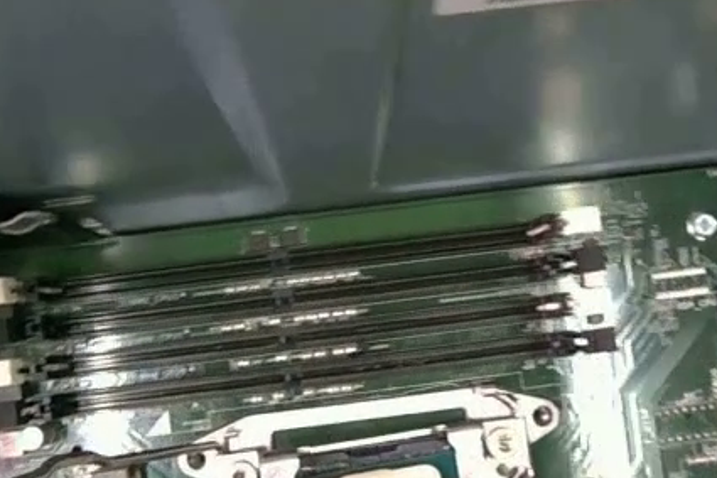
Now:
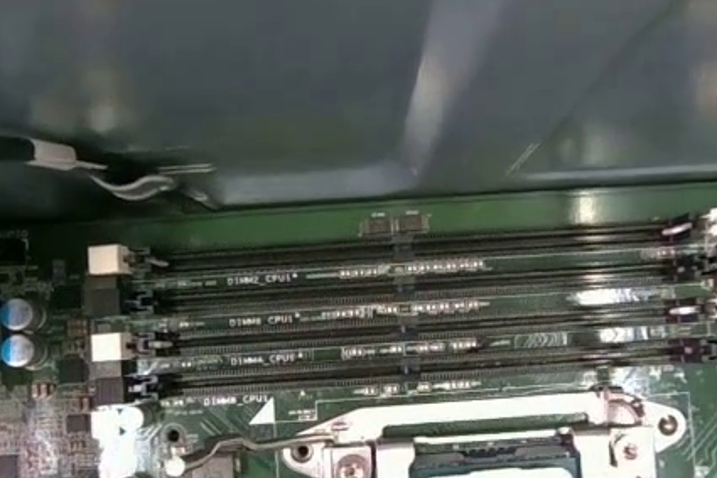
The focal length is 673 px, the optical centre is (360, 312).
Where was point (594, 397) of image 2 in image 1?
[470, 393]
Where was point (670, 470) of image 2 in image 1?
[546, 458]
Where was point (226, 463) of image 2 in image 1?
[123, 475]
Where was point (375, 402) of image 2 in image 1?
[264, 409]
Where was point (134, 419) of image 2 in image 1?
[34, 438]
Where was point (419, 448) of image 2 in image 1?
[304, 451]
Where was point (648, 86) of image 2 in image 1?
[445, 111]
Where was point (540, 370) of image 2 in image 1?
[418, 371]
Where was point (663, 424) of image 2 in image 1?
[539, 415]
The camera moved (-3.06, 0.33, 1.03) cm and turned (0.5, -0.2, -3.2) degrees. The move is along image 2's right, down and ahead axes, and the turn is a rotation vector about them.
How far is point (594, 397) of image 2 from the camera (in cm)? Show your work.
In image 1: (470, 393)
Lens distortion: small
Corrected for the turn = (470, 393) rotated by (-0.5, 0.2, 3.2) degrees = (468, 405)
Shift in x = 468 - 594 = -126 px
Pixels from centre = 468 - 360 = 108 px
Depth = (focal length × move right - pixels from centre × move ahead) / shift = (673 × (-3.06) - 108 × 1.03) / (-126) = (-2059.38 - 111.24) / (-126) = -2170.62 / (-126) = 17.2 cm
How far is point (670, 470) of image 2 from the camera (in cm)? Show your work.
In image 1: (546, 458)
Lens distortion: small
Corrected for the turn = (546, 458) rotated by (-0.5, 0.2, 3.2) degrees = (540, 475)
Shift in x = 540 - 670 = -130 px
Pixels from centre = 540 - 360 = 180 px
Depth = (focal length × move right - pixels from centre × move ahead) / shift = (673 × (-3.06) - 180 × 1.03) / (-130) = (-2059.38 - 185.4) / (-130) = -2244.78 / (-130) = 17.3 cm
